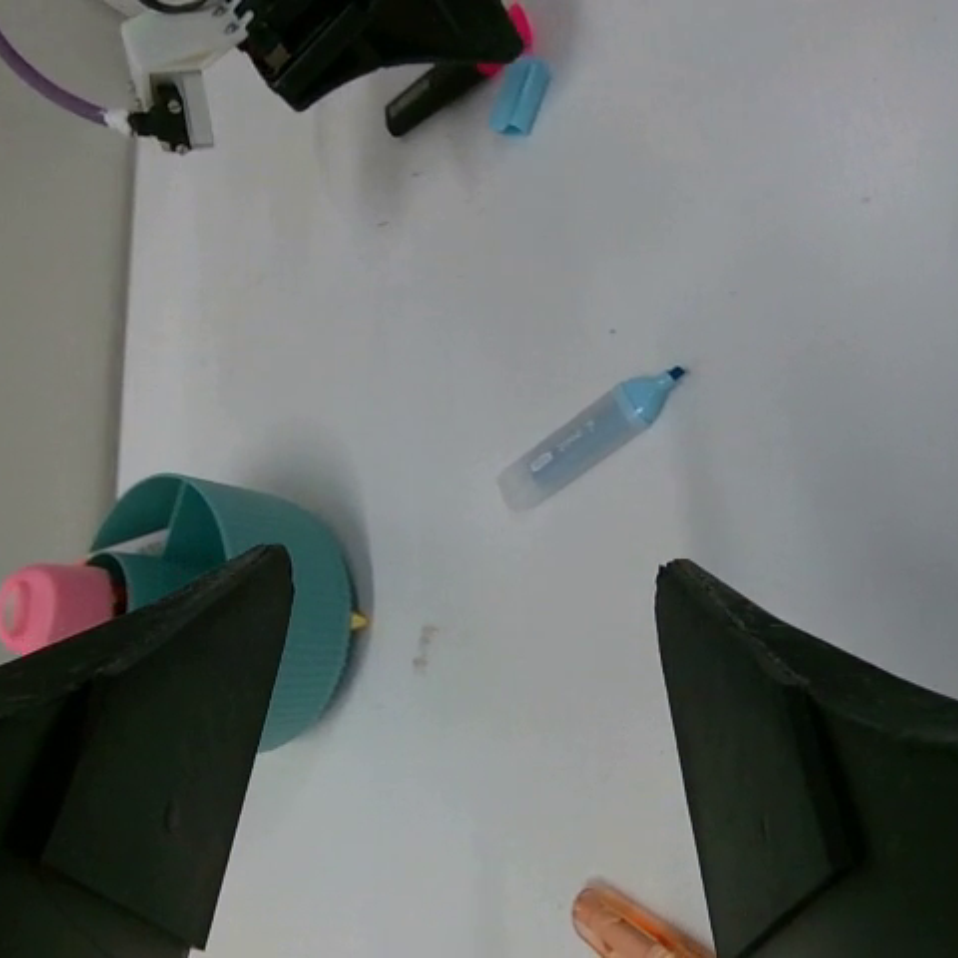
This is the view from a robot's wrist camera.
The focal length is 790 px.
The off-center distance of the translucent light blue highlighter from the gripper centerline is 6 centimeters right.
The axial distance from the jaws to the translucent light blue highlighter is 17 centimeters.
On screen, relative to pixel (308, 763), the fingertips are higher.
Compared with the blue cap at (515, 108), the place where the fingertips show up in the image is lower.
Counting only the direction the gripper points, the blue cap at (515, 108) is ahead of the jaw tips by 34 centimeters.
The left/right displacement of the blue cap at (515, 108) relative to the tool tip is 1 centimeter right.
